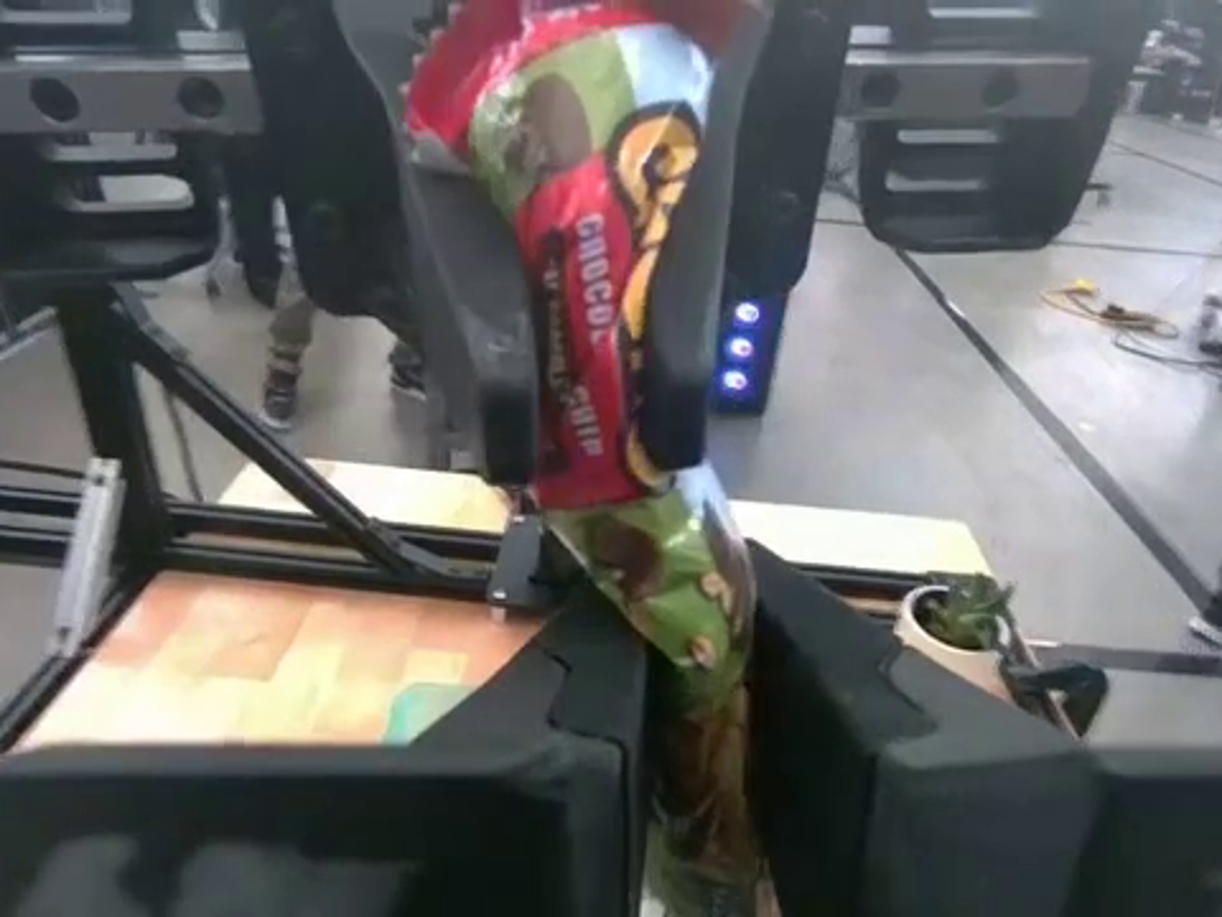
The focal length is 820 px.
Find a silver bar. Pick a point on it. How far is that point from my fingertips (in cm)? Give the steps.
Where the fingertips would meet: pixel (689, 591), depth ≈ 10.9 cm
Silver bar: pixel (31, 92), depth ≈ 11.9 cm
Ahead = object depth − fingertip depth = 11.9 − 10.9 = 1.0 cm
Right of the fingertips ≈ -9.6 cm
Down from the fingertips ≈ -7.1 cm
Total distance = √(ahead² + right² + down²) = √(1.0² + (-9.6)² + (-7.1)²) = 12.0 cm
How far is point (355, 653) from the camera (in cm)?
63.9
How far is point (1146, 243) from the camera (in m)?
5.052
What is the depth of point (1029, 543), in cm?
234.1
